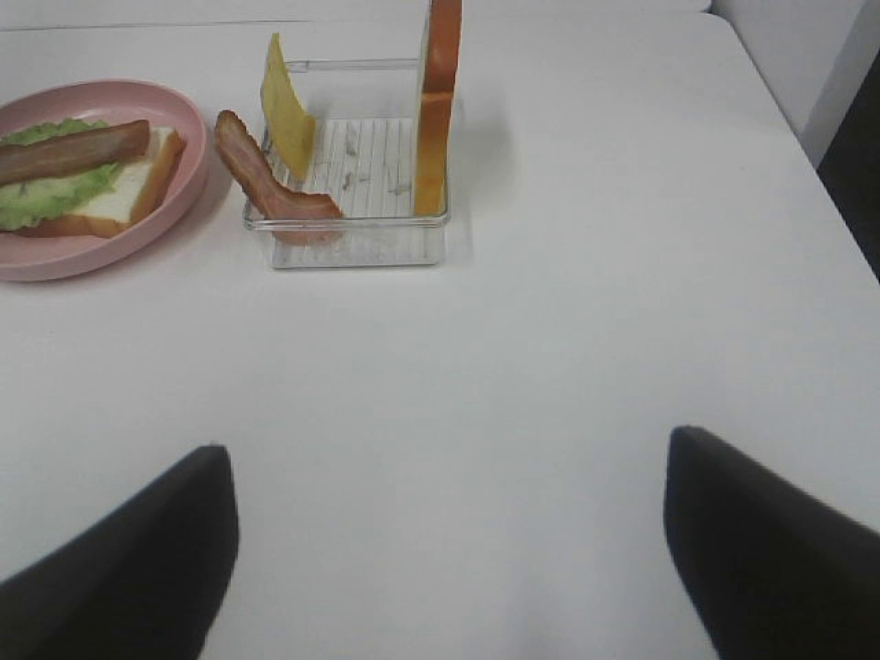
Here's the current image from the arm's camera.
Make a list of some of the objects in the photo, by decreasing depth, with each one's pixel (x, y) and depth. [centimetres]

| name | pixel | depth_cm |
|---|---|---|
| pink plate | [109, 101] | 57.7 |
| yellow cheese slice | [290, 129] | 52.8 |
| bacon strip | [76, 153] | 51.0 |
| white bread slice | [140, 184] | 49.8 |
| green lettuce leaf | [22, 204] | 48.6 |
| bacon strip | [241, 154] | 43.9 |

